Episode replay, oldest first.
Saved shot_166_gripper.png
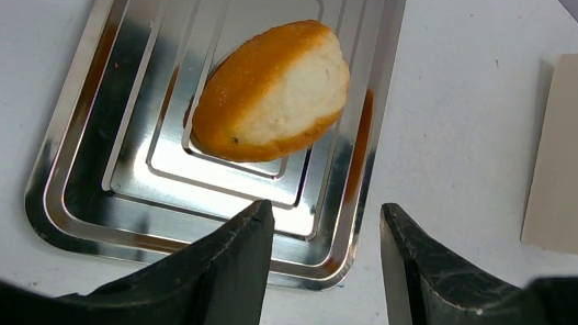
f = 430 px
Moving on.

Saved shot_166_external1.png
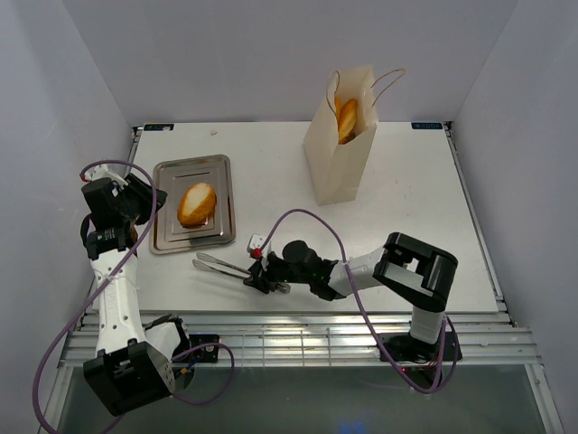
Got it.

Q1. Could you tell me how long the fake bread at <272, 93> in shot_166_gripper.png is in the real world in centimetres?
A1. 13.4

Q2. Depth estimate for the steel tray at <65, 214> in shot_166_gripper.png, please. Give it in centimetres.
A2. 28.6

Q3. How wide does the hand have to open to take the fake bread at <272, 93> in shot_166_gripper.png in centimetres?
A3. 9.5

